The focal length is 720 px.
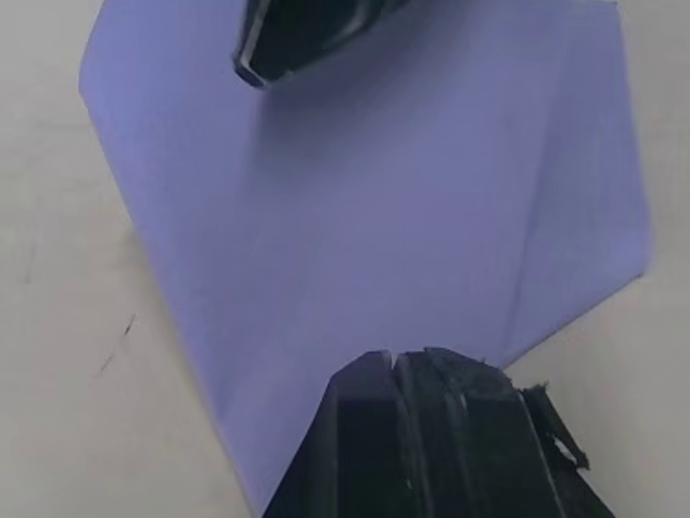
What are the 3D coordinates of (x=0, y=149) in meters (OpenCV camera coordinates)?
(-0.070, -0.022, 0.149)

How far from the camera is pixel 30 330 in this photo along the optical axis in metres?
0.120

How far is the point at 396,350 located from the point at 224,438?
26 mm

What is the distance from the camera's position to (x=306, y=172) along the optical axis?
10.8 centimetres

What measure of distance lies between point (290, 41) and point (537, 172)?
4.6cm

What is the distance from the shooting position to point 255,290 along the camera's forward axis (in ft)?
0.335

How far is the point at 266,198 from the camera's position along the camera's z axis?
0.351 feet

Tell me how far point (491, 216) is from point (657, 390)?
3.5 centimetres

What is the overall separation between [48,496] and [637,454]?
84 mm

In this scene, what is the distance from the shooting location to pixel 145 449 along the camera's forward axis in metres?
0.102

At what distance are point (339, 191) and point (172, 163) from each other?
28mm

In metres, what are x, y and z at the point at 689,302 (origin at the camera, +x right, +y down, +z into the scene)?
(0.053, 0.007, 0.110)

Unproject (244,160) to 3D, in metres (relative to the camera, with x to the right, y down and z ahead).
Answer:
(-0.015, -0.015, 0.110)

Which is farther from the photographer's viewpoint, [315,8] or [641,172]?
[641,172]

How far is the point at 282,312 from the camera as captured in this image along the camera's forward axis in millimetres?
100

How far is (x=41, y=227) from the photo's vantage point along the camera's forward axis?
13.2 centimetres

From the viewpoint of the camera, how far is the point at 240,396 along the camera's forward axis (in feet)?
0.316

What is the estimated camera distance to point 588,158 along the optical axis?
0.117m
